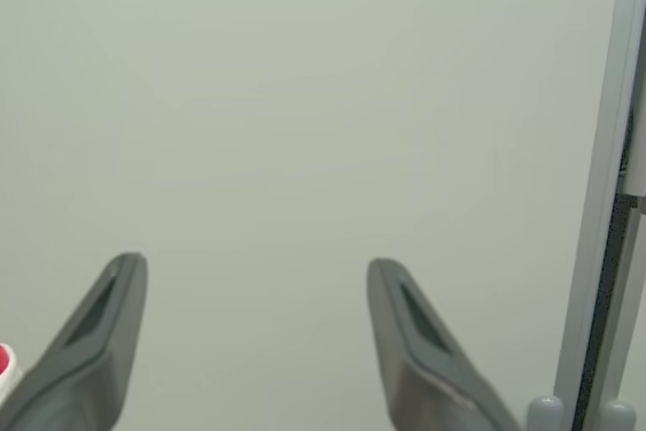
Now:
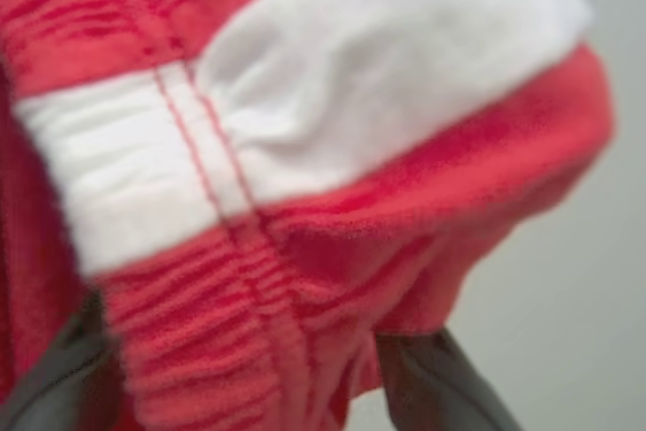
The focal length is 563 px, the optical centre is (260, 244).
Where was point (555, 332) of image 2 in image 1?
[299, 336]
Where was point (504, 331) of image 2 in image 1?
[258, 338]
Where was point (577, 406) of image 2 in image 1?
[320, 400]
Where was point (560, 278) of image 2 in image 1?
[300, 289]
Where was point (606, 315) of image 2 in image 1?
[337, 319]
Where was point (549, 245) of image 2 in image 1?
[289, 261]
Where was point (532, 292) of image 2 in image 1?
[279, 302]
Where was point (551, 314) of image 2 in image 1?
[295, 320]
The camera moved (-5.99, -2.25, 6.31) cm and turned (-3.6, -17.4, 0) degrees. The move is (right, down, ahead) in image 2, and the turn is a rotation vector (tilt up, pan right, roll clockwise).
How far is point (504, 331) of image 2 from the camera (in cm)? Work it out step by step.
In image 1: (258, 338)
Lens distortion: small
Corrected for the turn = (258, 338) rotated by (3.6, 17.4, 0) degrees = (434, 305)
Shift in x = 434 - 504 = -70 px
Pixels from centre = 434 - 260 = 174 px
Depth = (focal length * move right - pixels from centre * move ahead) / shift = (563 * (-5.99) - 174 * 6.31) / (-70) = (-3372.37 - 1097.94) / (-70) = -4470.31 / (-70) = 63.9 cm
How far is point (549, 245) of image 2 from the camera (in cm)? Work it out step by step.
In image 1: (289, 261)
Lens distortion: small
Corrected for the turn = (289, 261) rotated by (3.6, 17.4, 0) degrees = (469, 225)
Shift in x = 469 - 549 = -80 px
Pixels from centre = 469 - 260 = 209 px
Depth = (focal length * move right - pixels from centre * move ahead) / shift = (563 * (-5.99) - 209 * 6.31) / (-80) = (-3372.37 - 1318.79) / (-80) = -4691.16 / (-80) = 58.6 cm
